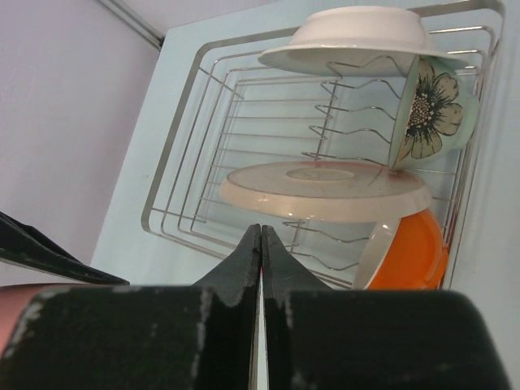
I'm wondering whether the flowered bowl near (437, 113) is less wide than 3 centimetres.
Nope
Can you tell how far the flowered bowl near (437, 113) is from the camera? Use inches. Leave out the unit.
10.4
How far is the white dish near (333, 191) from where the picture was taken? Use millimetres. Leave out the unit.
249
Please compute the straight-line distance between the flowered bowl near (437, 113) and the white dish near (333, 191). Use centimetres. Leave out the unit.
11.4
